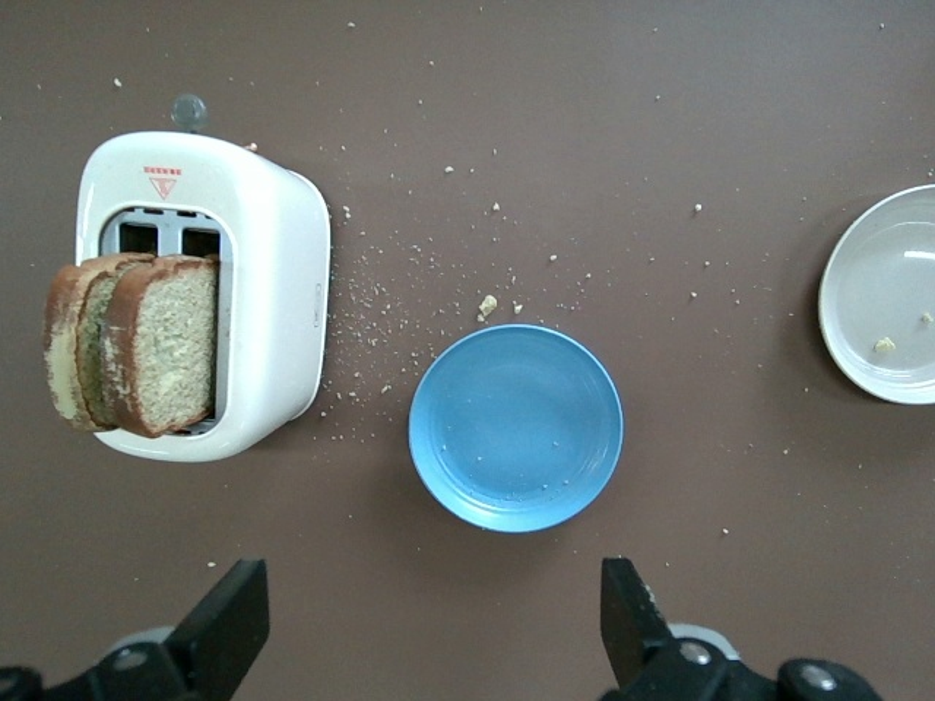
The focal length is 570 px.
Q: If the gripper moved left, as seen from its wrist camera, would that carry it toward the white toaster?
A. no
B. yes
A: B.
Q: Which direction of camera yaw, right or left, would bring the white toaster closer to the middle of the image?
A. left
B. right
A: A.
